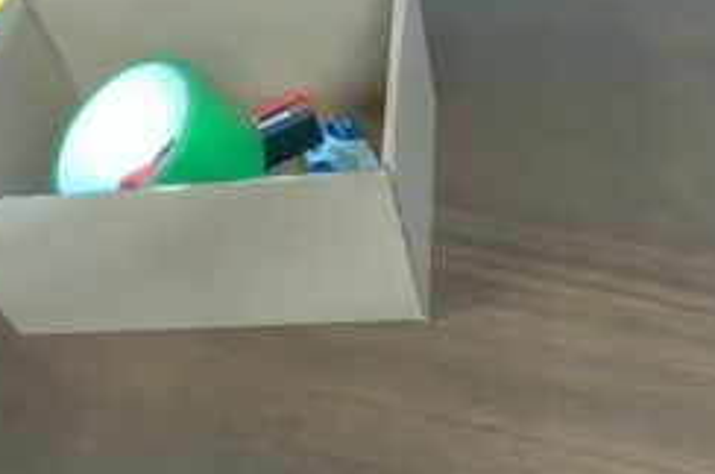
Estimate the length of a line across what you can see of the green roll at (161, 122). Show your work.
Physical size ≈ 8.0 cm
Edges: (67, 130), (245, 116)
Apparent size = √((245 − 67)² + (130 − 116)²) = 179 px
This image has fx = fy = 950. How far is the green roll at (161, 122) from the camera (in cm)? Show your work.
Distance from the camera = focal length × physical size / apparent size = 950 × 8.0 / 179 = 42.5 cm
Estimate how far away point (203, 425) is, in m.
0.40
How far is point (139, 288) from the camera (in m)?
0.41
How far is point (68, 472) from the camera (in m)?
0.39
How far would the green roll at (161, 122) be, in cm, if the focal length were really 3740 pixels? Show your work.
Distance from the camera = focal length × physical size / apparent size = 3740 × 8.0 / 179 = 167.2 cm
